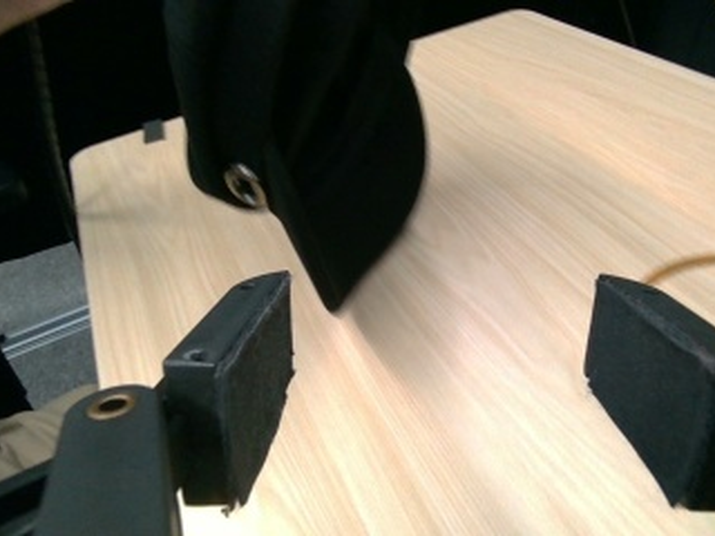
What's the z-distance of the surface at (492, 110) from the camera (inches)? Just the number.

18.9

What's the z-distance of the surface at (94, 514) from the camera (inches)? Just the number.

1.9

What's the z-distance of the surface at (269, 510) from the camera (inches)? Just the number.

9.5

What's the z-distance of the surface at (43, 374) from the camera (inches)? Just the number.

47.4

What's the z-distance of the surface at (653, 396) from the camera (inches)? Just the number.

3.1

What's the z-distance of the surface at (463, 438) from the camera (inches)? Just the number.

9.8

